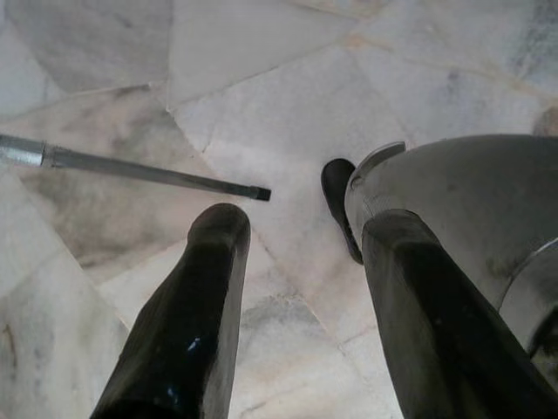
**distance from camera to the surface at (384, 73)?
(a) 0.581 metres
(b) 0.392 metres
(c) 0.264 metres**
a

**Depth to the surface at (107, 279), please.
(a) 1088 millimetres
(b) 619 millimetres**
b

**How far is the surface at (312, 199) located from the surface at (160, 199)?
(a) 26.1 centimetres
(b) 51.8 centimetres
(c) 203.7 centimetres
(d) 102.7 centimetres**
a

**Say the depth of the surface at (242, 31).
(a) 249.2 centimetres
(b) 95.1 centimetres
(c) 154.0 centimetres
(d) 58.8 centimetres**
d

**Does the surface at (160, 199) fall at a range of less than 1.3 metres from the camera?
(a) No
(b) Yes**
b

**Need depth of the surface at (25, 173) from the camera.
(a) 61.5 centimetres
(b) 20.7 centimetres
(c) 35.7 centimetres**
a

